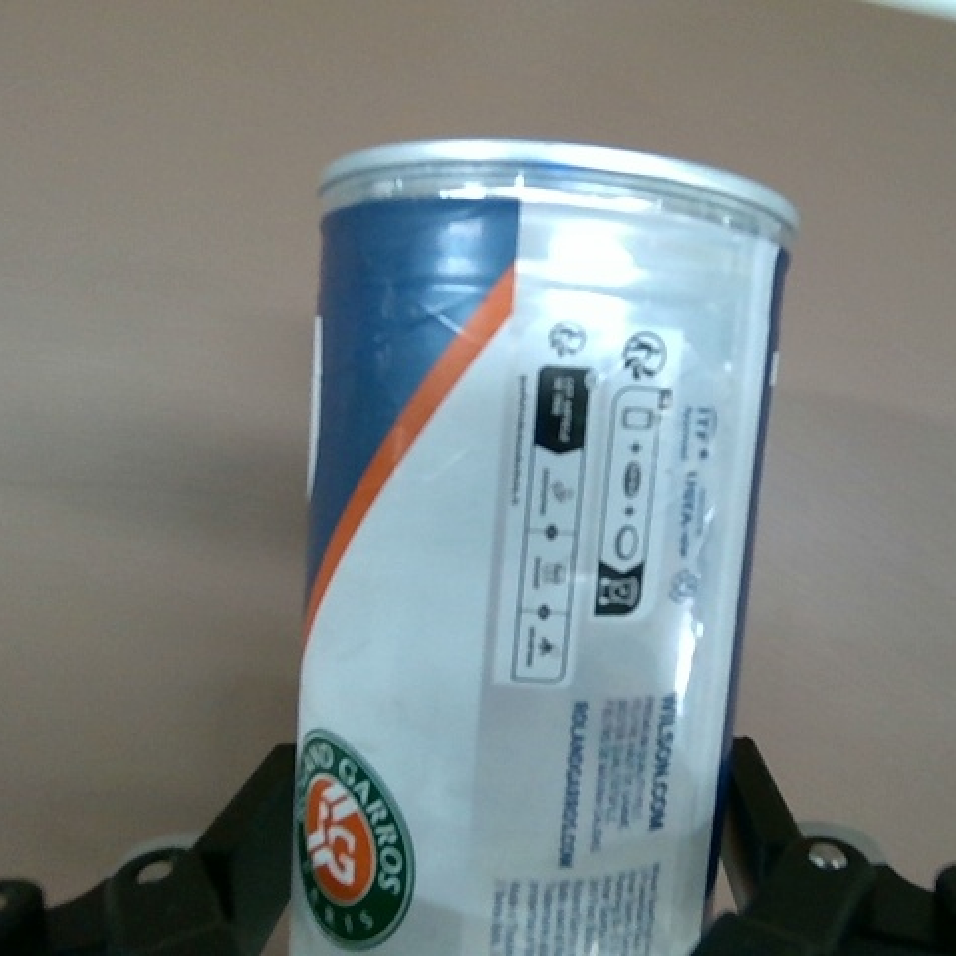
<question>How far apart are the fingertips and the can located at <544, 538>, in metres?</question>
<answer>0.086 metres.</answer>
